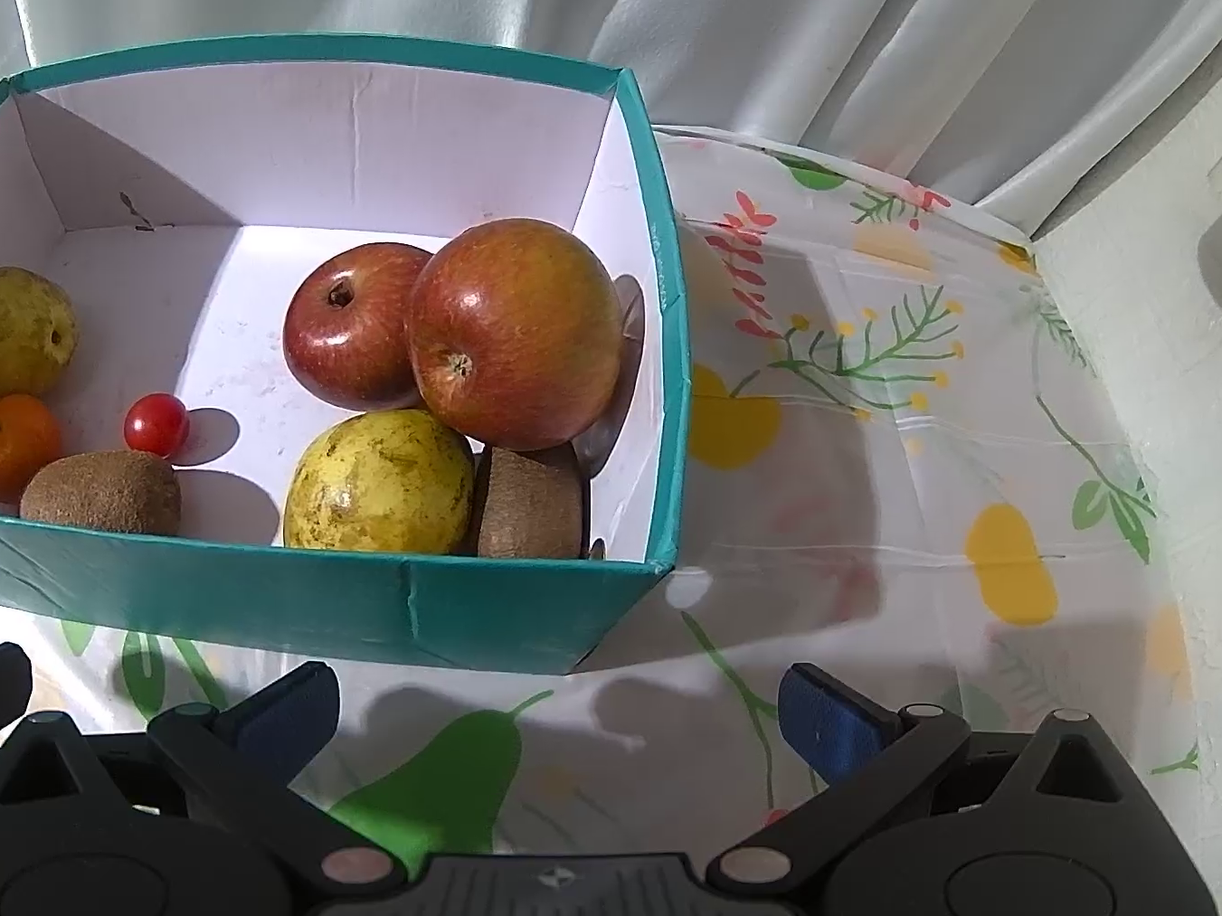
When shrinking the frame from the right edge only, which survives the crop longest, the red apple @ 514,320 or the brown kiwi @ 122,491?

the brown kiwi

Counting pixel columns from the left edge, does the brown kiwi @ 122,491 sit in a lower-numbered column than the red apple @ 514,320?

yes

In pixel coordinates with the origin at the top-left and y increasing downward, which has the larger y value: the brown kiwi @ 122,491 or the red apple @ 514,320?

the brown kiwi

